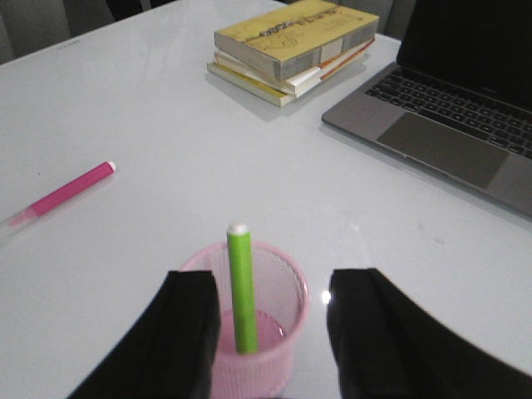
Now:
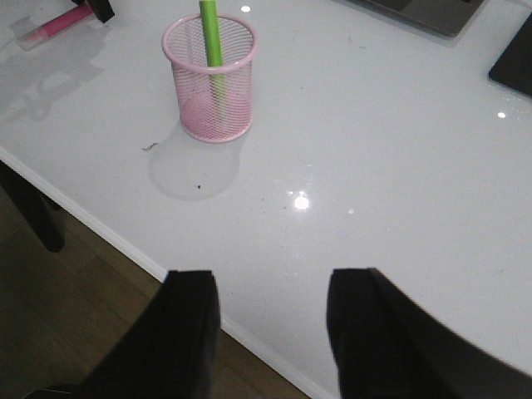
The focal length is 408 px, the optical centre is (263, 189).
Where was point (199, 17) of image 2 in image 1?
[225, 248]
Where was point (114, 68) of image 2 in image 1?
[112, 270]
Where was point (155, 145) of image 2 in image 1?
out of view
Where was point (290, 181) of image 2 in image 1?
out of view
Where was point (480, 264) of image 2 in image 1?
out of view
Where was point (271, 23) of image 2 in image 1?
[317, 200]
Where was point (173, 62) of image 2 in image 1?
hidden
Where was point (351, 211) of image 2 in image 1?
out of view
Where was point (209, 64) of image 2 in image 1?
[236, 310]
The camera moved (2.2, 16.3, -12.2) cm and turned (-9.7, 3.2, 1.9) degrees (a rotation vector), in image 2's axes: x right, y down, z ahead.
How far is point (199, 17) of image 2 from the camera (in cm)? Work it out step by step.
Same point in image 1: (225, 248)
Lens distortion: small
Without the rotation = (225, 248) rotated by (9.7, -3.2, -1.9) degrees = (203, 180)
Disparity in y = 180 - 17 = 163 px
Pixels from centre = 180 - 189 = -9 px
Depth = (focal length × move down - pixels from centre × move ahead) / disparity = (408 × 16.3 - (-9) × (-12.2)) / 163 = (6650.4 - 109.8) / 163 = 6540.6 / 163 = 40.1 cm
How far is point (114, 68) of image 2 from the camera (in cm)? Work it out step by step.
Same point in image 1: (112, 270)
Lens distortion: small
Without the rotation = (112, 270) rotated by (9.7, -3.2, -1.9) degrees = (90, 206)
Disparity in y = 206 - 68 = 138 px
Pixels from centre = 206 - 189 = 17 px
Depth = (focal length × move down - pixels from centre × move ahead) / disparity = (408 × 16.3 - 17 × (-12.2)) / 138 = (6650.4 - (-207.4)) / 138 = 6857.8 / 138 = 49.7 cm
